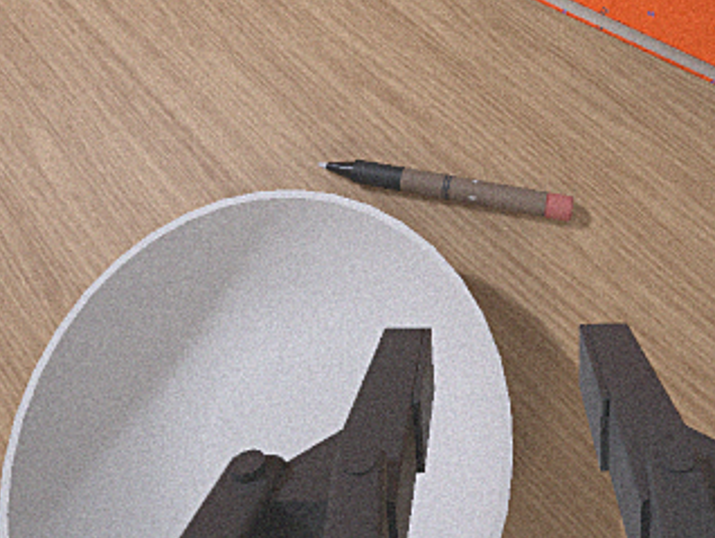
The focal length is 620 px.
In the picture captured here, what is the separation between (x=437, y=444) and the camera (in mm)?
236

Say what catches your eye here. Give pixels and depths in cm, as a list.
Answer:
- bowl (221, 381): 27.0 cm
- pen (455, 187): 25.6 cm

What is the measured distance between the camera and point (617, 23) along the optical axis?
0.832 feet

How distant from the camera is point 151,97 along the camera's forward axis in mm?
315

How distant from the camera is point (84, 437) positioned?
255 millimetres

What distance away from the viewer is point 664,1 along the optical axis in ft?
0.805

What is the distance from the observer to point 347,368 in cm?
25.8

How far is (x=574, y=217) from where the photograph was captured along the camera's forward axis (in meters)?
0.251

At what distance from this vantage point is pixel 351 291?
257mm
